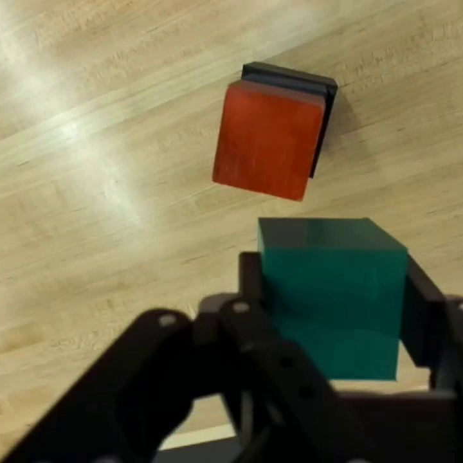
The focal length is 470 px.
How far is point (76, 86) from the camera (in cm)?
41.7
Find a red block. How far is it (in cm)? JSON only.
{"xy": [274, 116], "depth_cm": 23.0}
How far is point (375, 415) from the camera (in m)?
0.09
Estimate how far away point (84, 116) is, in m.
0.43
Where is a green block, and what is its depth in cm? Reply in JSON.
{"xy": [334, 261], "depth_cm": 14.5}
